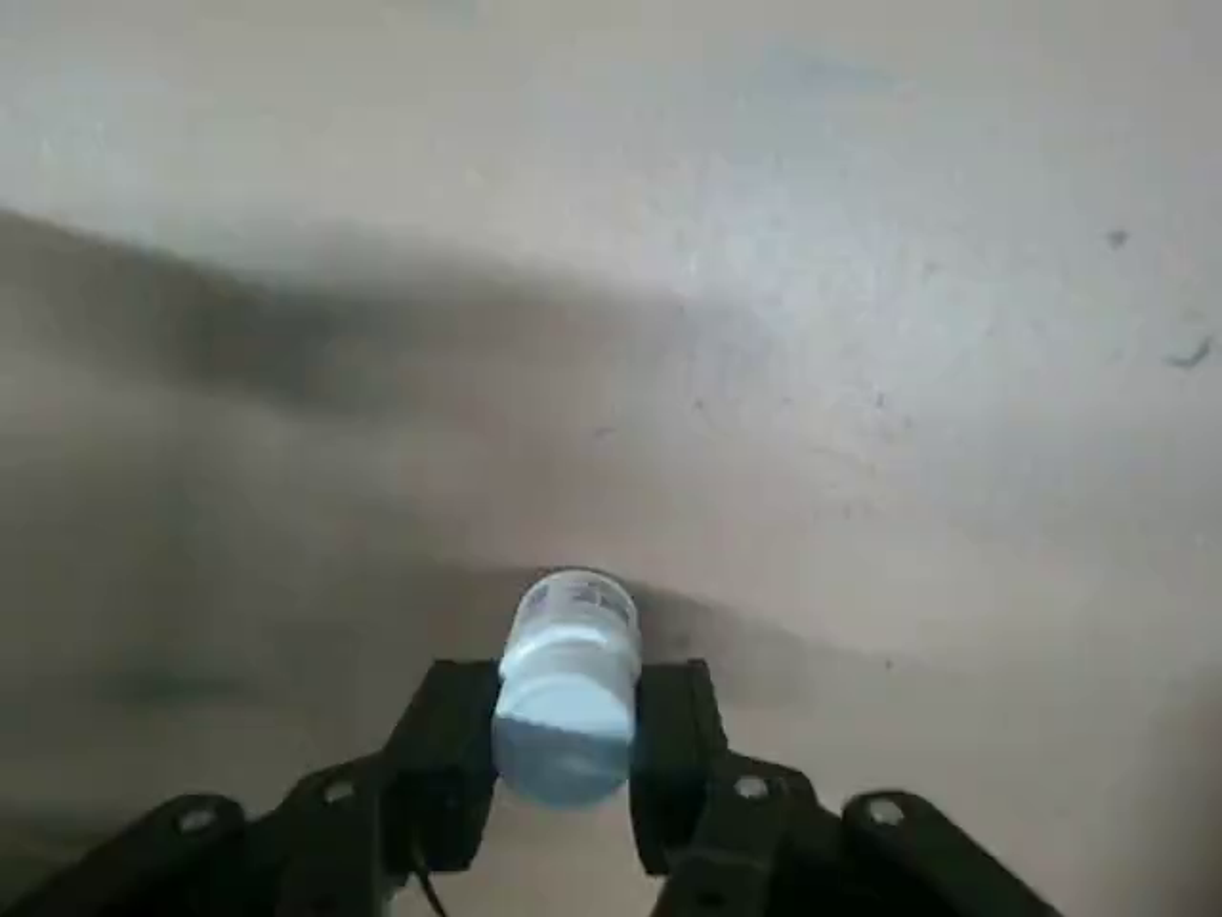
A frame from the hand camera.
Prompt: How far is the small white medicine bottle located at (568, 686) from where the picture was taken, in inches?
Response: ~5.1 in

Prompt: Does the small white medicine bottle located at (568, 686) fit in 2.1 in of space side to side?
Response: Yes

